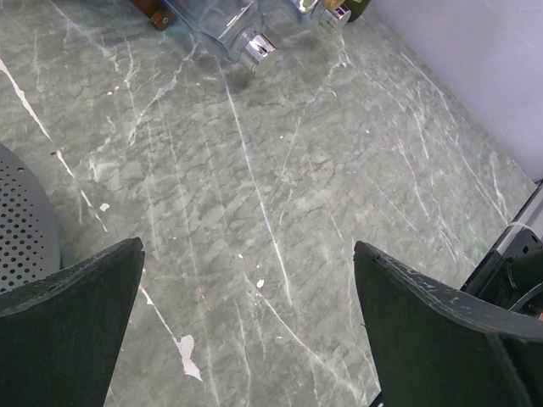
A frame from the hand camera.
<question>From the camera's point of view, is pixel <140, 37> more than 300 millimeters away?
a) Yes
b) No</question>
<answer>a) Yes</answer>
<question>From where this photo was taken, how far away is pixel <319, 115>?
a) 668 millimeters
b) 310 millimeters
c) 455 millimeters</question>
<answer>c) 455 millimeters</answer>
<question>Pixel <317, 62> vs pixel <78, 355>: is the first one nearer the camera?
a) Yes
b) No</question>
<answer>b) No</answer>
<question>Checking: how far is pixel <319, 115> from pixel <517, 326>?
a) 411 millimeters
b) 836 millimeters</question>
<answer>a) 411 millimeters</answer>
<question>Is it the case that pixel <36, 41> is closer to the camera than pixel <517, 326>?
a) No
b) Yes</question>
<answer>a) No</answer>
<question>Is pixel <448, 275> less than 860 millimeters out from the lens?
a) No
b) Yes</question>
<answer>b) Yes</answer>
